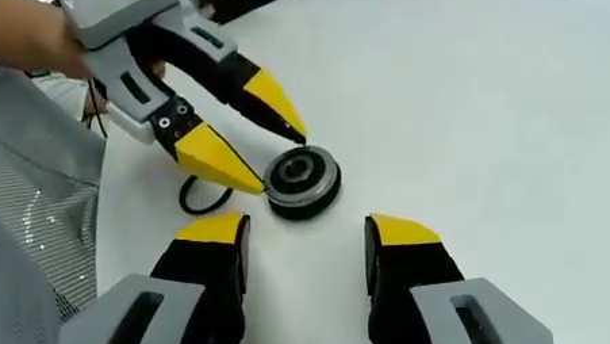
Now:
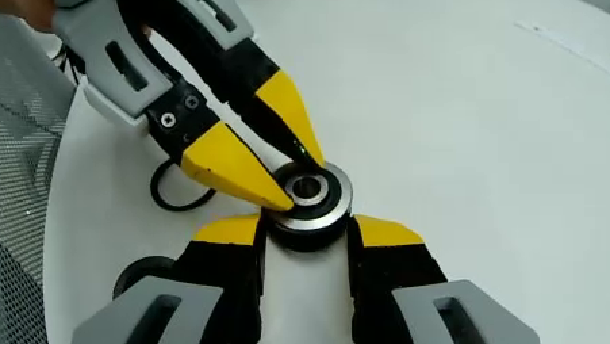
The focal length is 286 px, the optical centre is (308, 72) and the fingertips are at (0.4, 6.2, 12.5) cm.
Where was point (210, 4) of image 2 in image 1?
[202, 32]
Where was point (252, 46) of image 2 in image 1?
[237, 56]
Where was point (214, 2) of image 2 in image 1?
[205, 30]
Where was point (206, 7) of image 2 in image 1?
[199, 35]
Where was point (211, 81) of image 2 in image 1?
[213, 90]
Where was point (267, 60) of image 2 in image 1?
[249, 63]
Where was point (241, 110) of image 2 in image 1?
[238, 107]
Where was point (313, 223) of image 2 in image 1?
[301, 195]
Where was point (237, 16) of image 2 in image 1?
[224, 37]
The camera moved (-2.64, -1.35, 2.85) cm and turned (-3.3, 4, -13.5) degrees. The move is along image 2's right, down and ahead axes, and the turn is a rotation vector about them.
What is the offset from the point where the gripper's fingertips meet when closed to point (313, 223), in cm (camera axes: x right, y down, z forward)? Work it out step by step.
In image 1: (301, 195)
Lens distortion: too large to triangulate
Estimated depth ≈ 10.6 cm
Right of the camera ≈ 0.2 cm
Down from the camera ≈ 6.2 cm
Offset = (right, down, depth) - fingertips = (0.2, 6.2, 10.6) - (0.4, 6.2, 12.5) = (-0.2, 0.0, -1.9) cm
If I closed now, would that point be between the fingertips? yes
